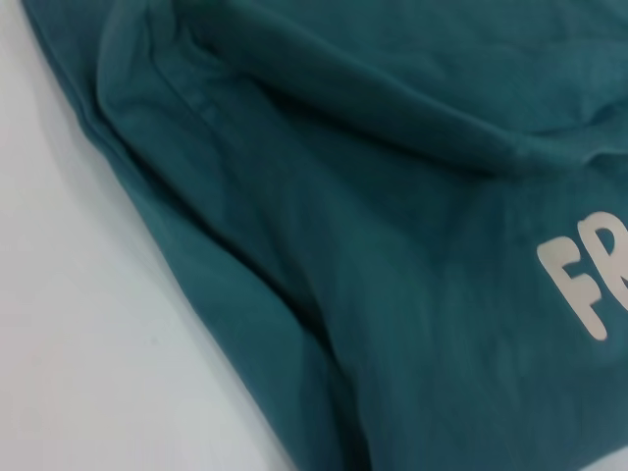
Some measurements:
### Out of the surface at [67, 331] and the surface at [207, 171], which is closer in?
surface at [67, 331]

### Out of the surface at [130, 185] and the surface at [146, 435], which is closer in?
surface at [146, 435]

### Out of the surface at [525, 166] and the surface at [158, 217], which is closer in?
surface at [158, 217]

